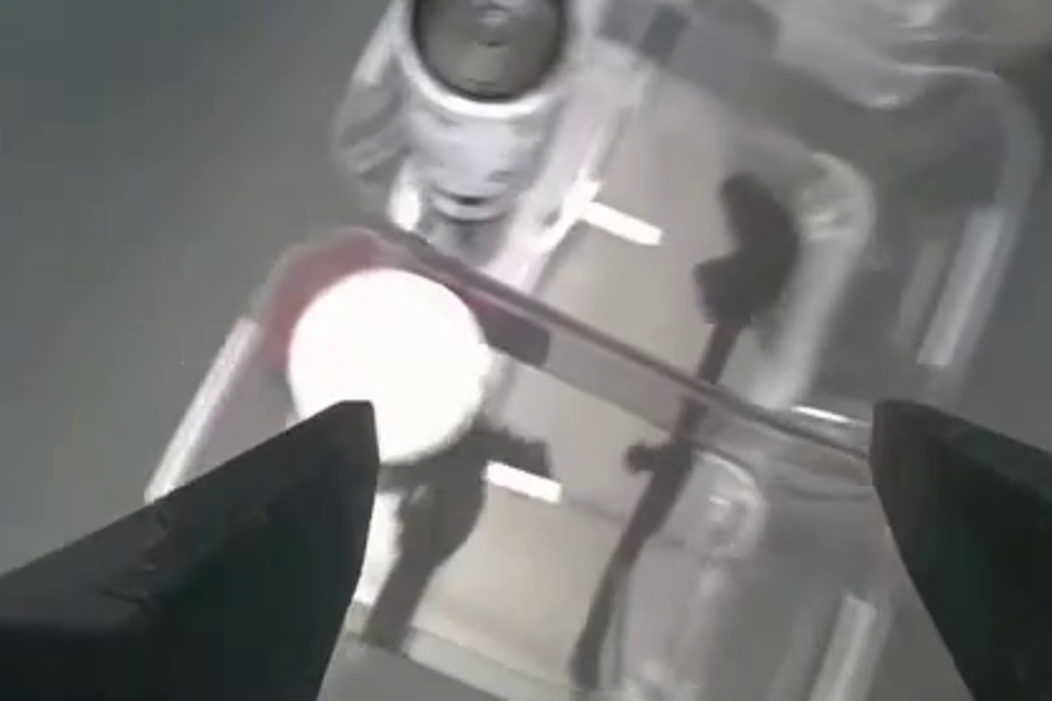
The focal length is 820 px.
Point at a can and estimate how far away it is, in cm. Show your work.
Location: (484, 44)
Edge pixels: (402, 73), (563, 91)
Apparent size = sqrt((563 - 402)^2 + (91 - 73)^2) = 162 px
True size: about 5.1 cm
Distance = focal length * true size / apparent size = 820 * 5.1 / 162 = 25.8 cm
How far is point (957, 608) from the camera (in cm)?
8.9
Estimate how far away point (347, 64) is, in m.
0.403
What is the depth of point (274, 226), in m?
0.387
